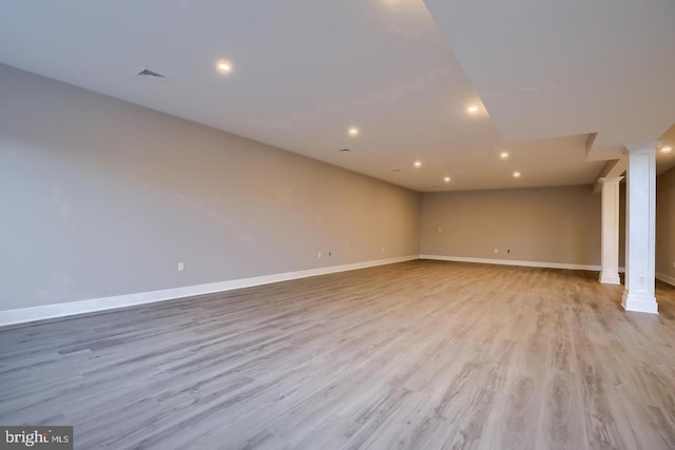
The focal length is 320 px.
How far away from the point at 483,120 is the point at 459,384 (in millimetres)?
3559

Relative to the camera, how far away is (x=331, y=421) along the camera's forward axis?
1776mm

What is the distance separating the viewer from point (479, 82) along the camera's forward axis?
2.74m

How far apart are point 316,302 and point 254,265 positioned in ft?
5.76

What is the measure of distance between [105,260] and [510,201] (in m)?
11.2

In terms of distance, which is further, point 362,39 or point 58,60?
point 58,60

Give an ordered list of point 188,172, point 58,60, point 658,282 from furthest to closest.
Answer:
1. point 658,282
2. point 188,172
3. point 58,60

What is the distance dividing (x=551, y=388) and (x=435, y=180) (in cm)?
799

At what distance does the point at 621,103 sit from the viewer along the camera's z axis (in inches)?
122

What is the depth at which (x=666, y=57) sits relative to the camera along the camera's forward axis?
7.36ft

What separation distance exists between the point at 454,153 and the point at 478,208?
581 centimetres

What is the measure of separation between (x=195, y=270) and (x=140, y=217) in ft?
3.64

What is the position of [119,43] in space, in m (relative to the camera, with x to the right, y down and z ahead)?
(-1.95, -1.62, 2.85)

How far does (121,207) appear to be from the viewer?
4141mm

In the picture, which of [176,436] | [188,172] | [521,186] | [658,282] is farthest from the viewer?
[521,186]

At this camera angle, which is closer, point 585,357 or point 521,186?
point 585,357

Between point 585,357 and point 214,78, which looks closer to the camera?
point 585,357

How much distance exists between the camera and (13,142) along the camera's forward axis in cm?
335

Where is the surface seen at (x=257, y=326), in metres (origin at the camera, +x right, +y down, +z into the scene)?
(-0.86, 1.10, 3.45)

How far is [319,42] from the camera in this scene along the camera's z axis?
2705 mm

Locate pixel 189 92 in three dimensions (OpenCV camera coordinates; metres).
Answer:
(-1.77, -1.59, 3.81)

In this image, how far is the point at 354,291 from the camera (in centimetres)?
555

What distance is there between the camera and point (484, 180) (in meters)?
9.43
